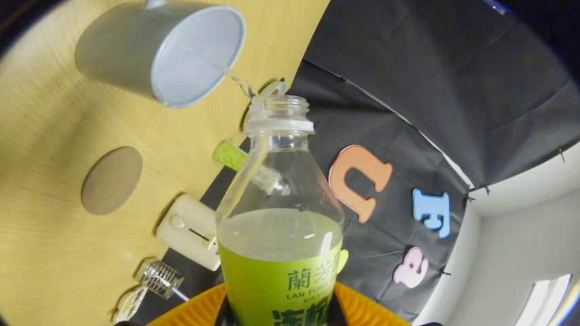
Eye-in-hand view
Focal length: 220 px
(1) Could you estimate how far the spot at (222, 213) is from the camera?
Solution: 9.1 centimeters
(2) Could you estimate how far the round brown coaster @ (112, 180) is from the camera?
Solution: 25.0 centimeters
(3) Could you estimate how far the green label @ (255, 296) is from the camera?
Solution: 7.8 centimeters
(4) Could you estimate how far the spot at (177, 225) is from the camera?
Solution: 40.7 centimeters
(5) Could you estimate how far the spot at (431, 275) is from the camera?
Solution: 91.7 centimeters
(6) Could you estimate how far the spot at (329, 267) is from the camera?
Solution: 8.5 centimeters
